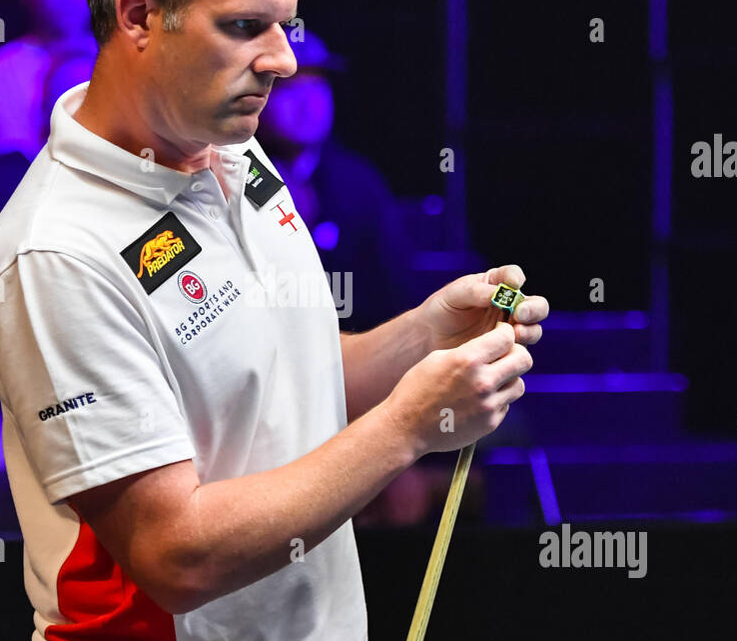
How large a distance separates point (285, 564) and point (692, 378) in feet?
6.09

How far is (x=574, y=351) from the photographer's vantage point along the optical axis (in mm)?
3078

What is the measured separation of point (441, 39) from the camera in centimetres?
302

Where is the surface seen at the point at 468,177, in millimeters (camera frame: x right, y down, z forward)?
(240, -342, 3052)

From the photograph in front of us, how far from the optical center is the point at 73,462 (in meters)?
1.43

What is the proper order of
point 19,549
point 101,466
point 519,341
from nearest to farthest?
point 101,466 → point 519,341 → point 19,549

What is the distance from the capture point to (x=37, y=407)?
4.77 ft

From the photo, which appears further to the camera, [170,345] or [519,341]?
[519,341]

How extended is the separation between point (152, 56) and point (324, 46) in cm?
146

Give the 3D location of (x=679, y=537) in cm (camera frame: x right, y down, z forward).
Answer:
(74, 52, 307)

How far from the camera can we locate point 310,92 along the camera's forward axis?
2987 millimetres

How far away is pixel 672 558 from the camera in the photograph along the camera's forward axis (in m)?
3.06

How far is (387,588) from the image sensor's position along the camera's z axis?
2.98 meters

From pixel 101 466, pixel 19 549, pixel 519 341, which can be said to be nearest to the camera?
pixel 101 466

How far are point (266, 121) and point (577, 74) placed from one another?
2.47 ft

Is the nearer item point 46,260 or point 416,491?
point 46,260

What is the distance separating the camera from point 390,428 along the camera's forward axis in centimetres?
152

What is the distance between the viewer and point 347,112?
3.00m

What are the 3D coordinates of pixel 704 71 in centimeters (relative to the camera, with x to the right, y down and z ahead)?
(81, -60, 309)

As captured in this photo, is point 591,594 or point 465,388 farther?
point 591,594

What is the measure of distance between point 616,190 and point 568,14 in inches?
17.1

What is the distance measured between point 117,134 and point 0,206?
4.60 feet

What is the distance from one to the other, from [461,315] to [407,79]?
1.28 meters
